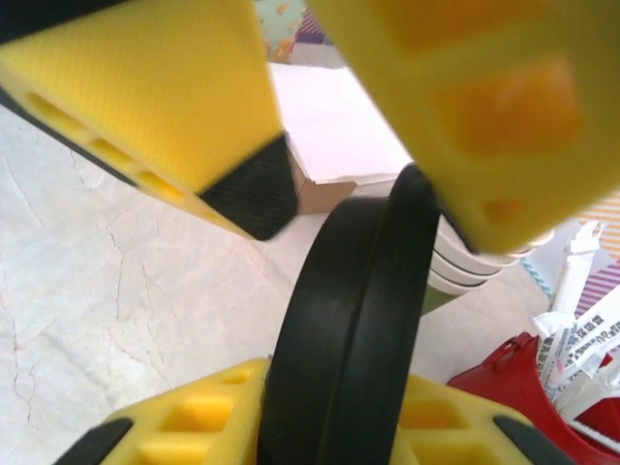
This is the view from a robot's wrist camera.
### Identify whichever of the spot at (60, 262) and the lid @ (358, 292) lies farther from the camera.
spot at (60, 262)

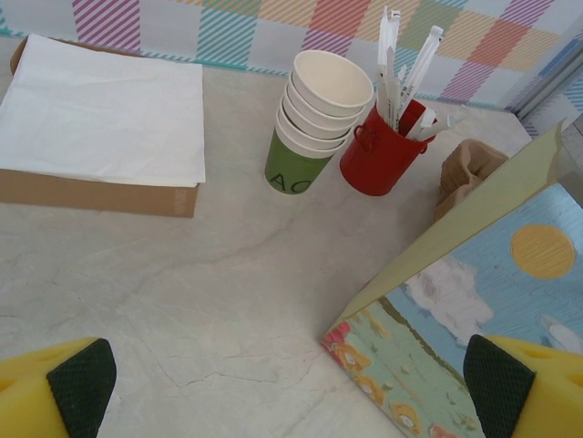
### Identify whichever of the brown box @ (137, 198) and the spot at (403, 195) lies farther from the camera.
spot at (403, 195)

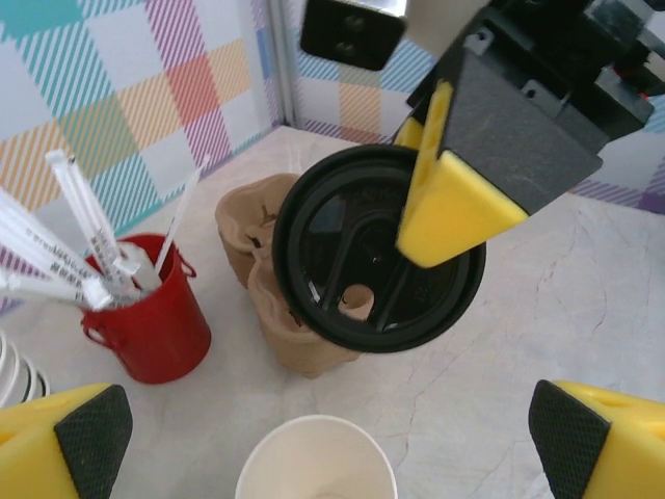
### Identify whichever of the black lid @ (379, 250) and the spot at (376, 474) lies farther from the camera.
spot at (376, 474)

